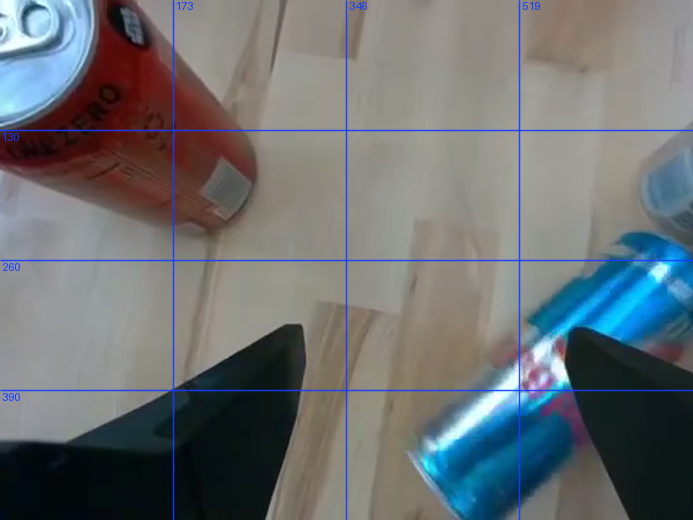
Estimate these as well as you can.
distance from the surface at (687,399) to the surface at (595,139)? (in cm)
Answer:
~19.8 cm.
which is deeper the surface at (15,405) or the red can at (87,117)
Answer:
The surface at (15,405).
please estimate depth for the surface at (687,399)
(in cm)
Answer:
~6.4 cm.
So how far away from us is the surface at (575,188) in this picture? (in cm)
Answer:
~22.5 cm.
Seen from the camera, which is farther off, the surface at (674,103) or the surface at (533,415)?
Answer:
The surface at (674,103).
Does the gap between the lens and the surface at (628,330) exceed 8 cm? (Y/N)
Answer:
Y.
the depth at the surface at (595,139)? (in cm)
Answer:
~22.7 cm.
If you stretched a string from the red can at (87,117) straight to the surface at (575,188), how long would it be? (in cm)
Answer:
~20.6 cm.
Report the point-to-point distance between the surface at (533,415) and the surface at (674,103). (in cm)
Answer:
~18.1 cm.
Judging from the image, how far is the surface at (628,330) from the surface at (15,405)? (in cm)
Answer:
~28.5 cm.
